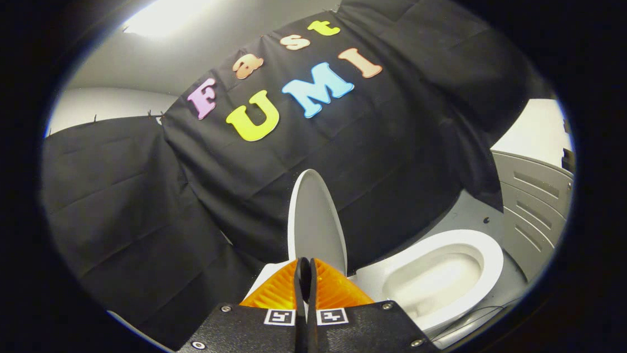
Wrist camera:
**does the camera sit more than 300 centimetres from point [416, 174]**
No

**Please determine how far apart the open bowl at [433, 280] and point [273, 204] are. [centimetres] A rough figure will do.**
Straight line: 89 centimetres.

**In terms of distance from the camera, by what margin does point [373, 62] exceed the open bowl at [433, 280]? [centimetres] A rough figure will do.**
63 centimetres behind.

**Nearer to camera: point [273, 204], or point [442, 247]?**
Point [442, 247], it seems.

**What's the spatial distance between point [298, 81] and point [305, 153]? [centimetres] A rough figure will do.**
~51 centimetres

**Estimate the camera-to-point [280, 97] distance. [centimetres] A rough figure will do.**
Maybe 99 centimetres.

